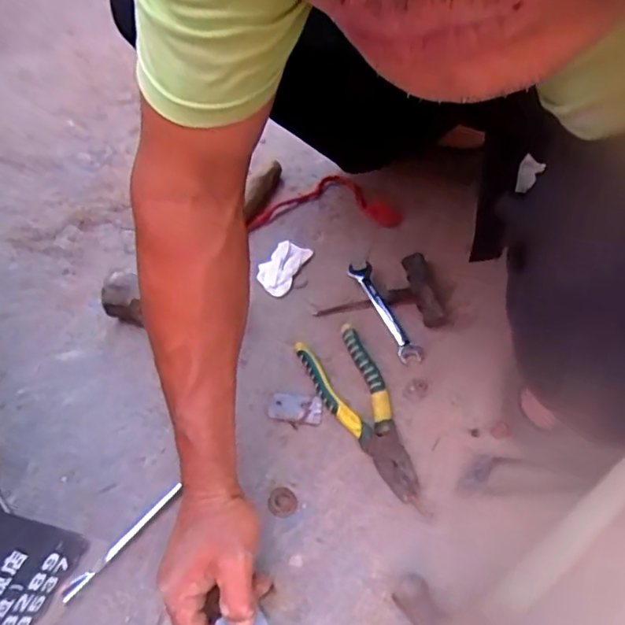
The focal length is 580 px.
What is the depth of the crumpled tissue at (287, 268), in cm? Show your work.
Edges: (296, 244), (266, 291)
Actual span parallel to the image plane: about 6.8 cm
Span in the image = sqrt((296 - 266)^2 + (291 - 244)^2) = 56 px
Depth = focal length * actual span / span in the image = 580 * 6.8 / 56 = 70.4 cm
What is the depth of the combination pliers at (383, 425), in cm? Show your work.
Edges: (296, 343), (416, 503)
Actual span parallel to the image plane: about 19.8 cm
Span in the image = sqrt((416 - 296)^2 + (503 - 343)^2) = 200 px
Depth = focal length * actual span / span in the image = 580 * 19.8 / 200 = 57.4 cm
